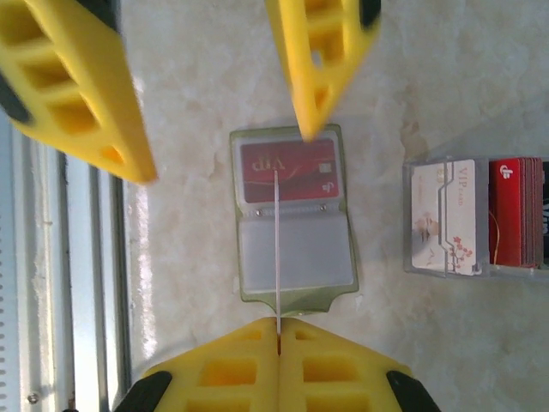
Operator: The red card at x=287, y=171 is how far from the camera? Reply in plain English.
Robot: 0.31 m or so.
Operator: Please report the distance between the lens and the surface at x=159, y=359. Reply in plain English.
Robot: 0.31 m.
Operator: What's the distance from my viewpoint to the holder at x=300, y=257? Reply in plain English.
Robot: Maybe 0.30 m.
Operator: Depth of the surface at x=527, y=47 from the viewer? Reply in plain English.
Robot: The depth is 0.33 m.
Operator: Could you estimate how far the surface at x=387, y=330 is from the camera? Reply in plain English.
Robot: It's 0.32 m away.
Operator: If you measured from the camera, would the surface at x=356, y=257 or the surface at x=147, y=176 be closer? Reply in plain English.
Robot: The closer one is the surface at x=147, y=176.
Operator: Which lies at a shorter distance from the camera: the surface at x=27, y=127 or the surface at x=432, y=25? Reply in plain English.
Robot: The surface at x=27, y=127 is closer.
